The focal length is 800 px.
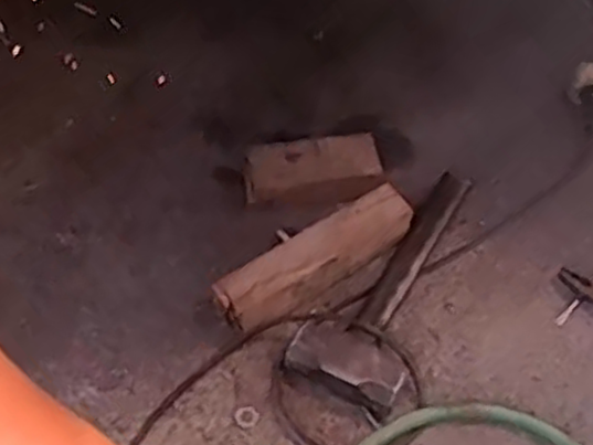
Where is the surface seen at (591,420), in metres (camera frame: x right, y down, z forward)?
(0.292, 0.196, 0.779)

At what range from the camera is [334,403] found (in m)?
0.79

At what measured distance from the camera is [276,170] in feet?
3.00

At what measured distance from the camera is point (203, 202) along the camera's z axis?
94.5 cm

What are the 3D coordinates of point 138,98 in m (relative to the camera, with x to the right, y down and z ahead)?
(-0.198, -0.156, 1.035)

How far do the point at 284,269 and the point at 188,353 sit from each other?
131mm

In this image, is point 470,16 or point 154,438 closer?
point 154,438

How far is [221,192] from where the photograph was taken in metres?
0.95

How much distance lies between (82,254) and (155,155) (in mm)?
165

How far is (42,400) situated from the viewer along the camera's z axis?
1.113ft

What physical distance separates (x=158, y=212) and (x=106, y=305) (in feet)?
0.45

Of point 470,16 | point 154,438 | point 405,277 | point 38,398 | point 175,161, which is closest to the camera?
point 38,398

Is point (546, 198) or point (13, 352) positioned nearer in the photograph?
point (13, 352)

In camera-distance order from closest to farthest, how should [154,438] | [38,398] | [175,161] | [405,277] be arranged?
[38,398] → [154,438] → [405,277] → [175,161]

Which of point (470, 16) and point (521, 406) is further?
point (470, 16)

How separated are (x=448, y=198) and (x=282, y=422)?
330 mm

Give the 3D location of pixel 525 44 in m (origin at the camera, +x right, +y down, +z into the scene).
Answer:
(0.333, -0.259, 1.154)

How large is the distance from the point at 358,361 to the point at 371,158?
26.4cm

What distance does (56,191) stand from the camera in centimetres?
95.9

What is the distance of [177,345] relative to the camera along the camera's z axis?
831mm

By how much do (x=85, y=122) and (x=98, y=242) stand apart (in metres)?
0.18

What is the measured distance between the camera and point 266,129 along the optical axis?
1012 mm

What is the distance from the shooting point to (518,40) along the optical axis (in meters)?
1.15
